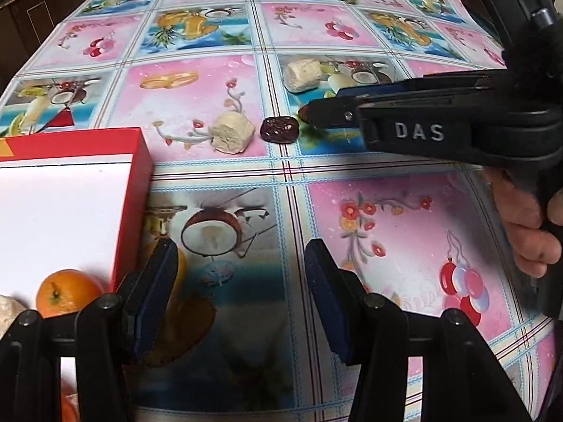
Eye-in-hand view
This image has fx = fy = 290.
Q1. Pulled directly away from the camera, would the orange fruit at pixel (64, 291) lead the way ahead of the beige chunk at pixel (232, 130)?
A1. No.

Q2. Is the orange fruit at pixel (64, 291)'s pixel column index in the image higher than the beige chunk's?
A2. No.

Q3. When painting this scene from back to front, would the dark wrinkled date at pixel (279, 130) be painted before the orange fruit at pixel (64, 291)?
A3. Yes.

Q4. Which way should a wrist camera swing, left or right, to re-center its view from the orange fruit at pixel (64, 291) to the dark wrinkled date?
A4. Right.

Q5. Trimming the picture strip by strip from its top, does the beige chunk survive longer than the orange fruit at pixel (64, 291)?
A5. No.

